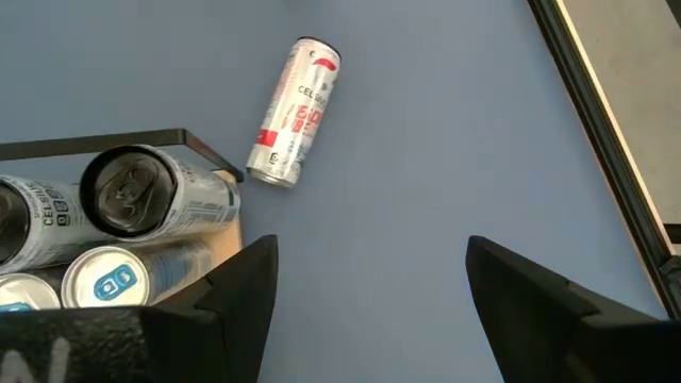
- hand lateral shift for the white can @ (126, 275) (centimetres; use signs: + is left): 14.6
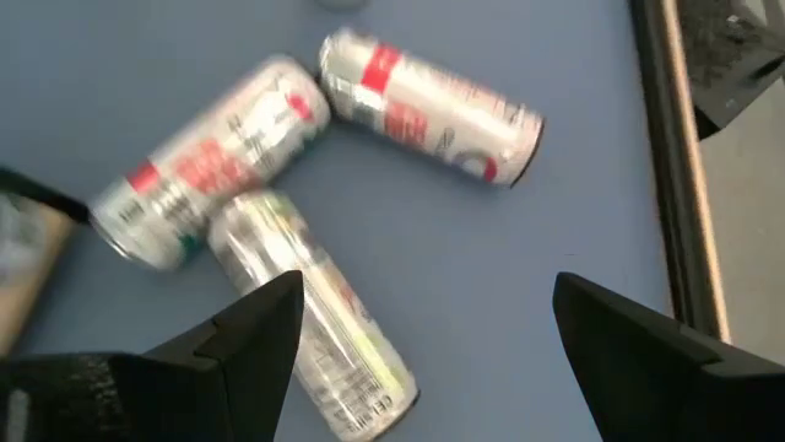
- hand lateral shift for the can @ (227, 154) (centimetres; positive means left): 11.2
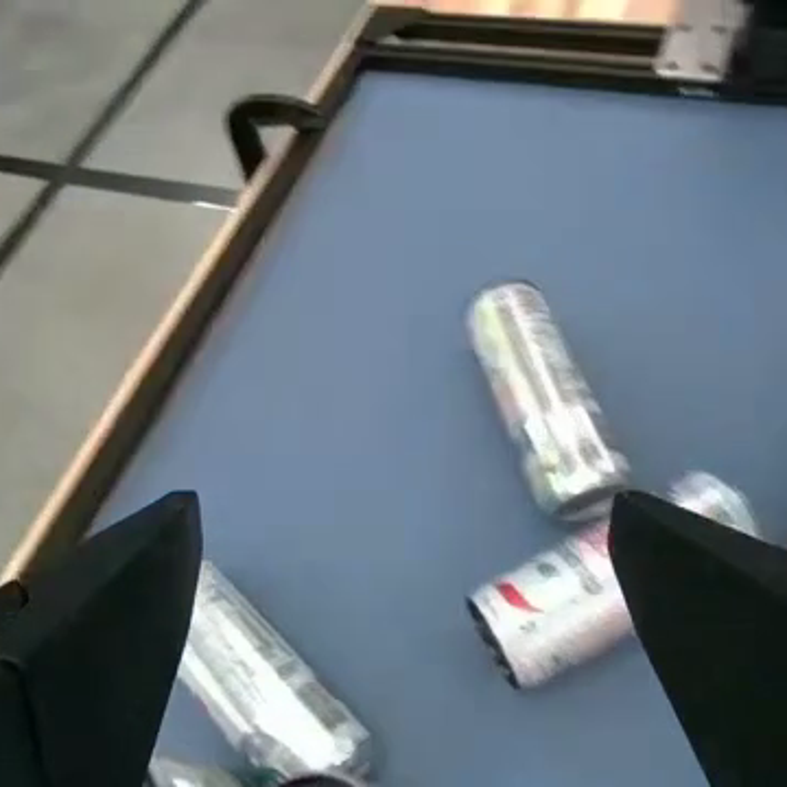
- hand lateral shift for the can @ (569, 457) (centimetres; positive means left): -12.0
